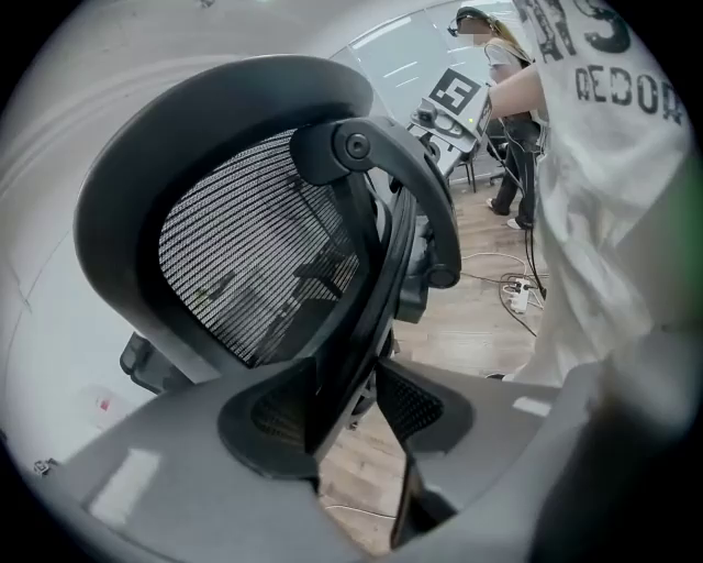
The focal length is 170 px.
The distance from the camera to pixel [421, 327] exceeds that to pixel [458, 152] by 838 millimeters.
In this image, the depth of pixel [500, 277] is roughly 909 millimeters.
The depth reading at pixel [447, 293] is 1070 millimeters.
